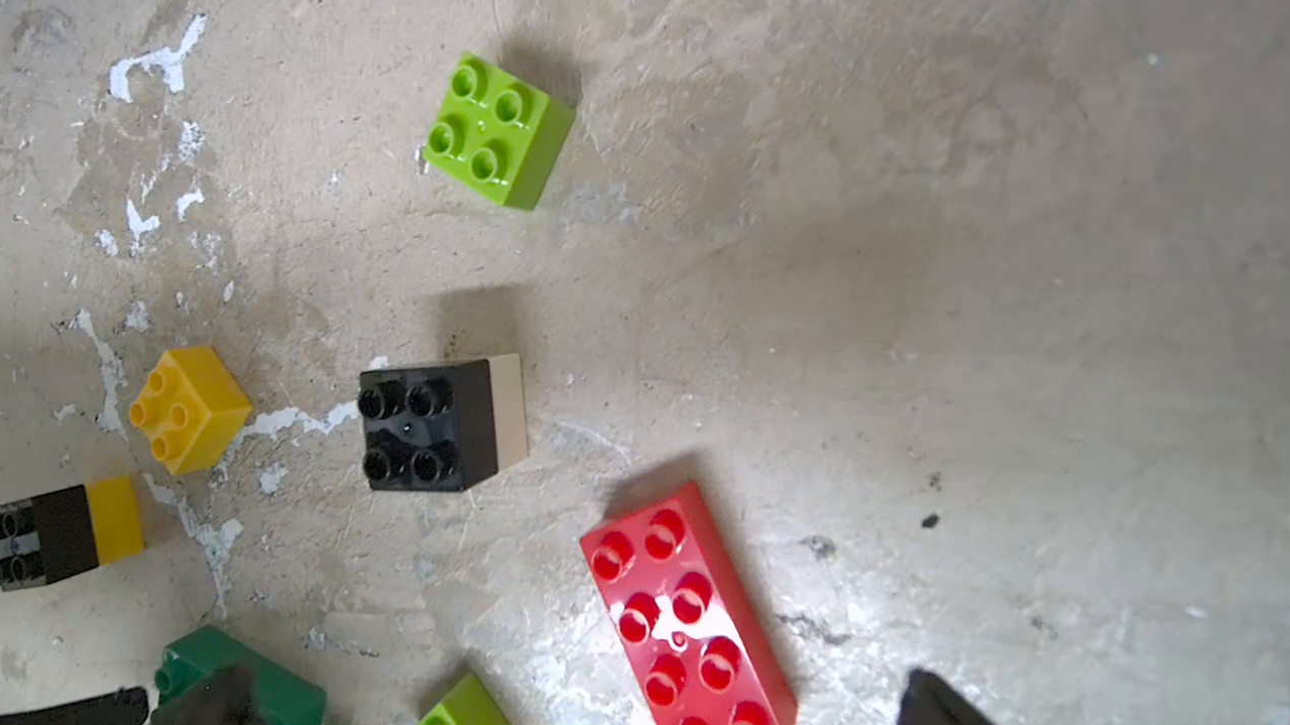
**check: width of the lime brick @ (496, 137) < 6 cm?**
yes

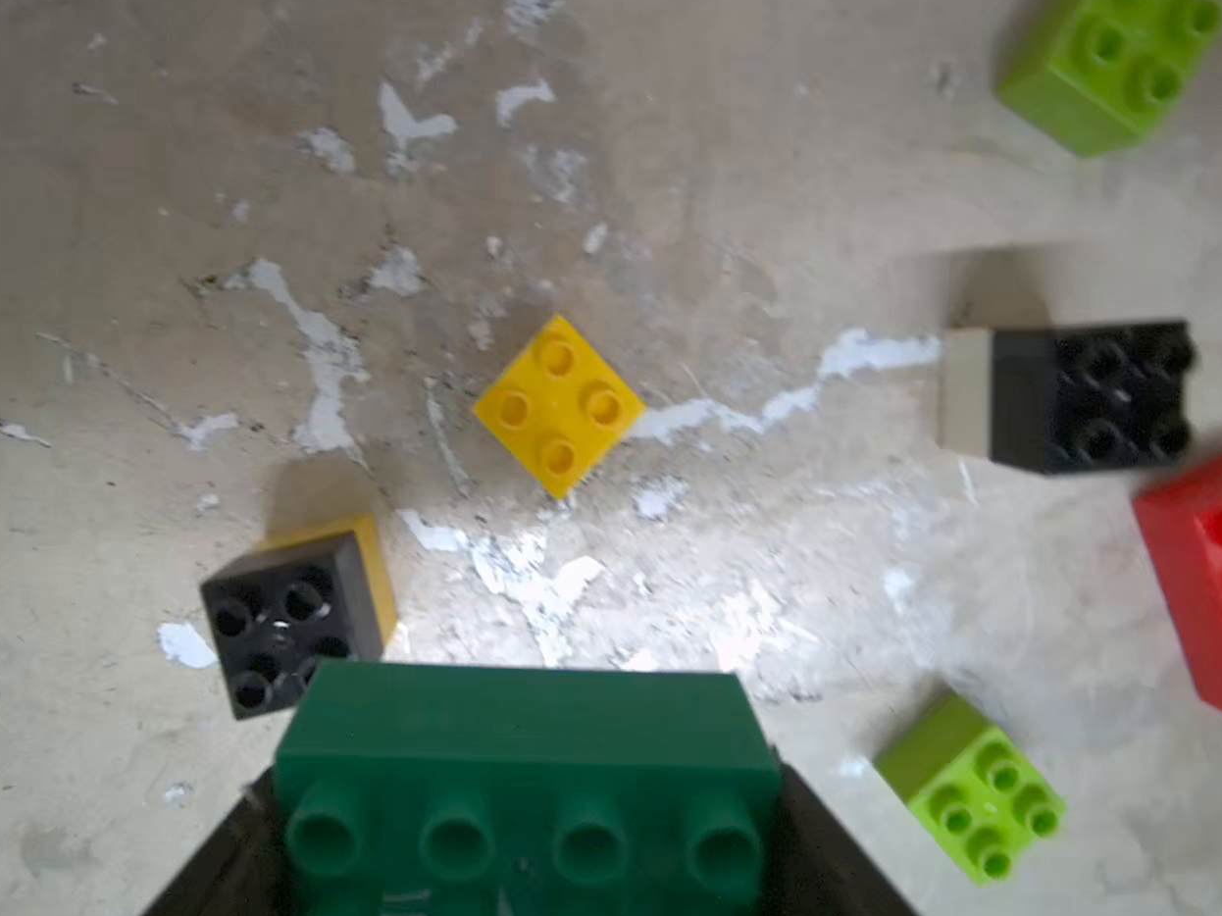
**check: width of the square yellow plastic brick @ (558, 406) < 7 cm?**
yes

